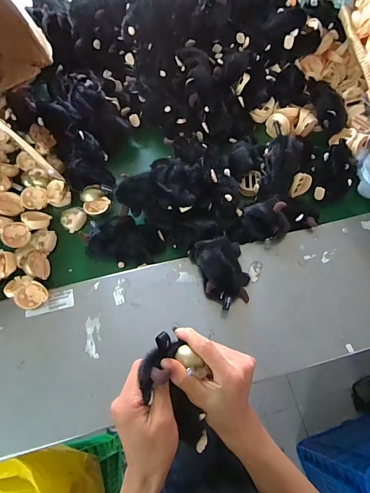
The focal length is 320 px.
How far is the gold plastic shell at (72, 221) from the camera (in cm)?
63.2
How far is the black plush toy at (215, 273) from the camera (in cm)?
56.0
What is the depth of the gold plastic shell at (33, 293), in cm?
53.8
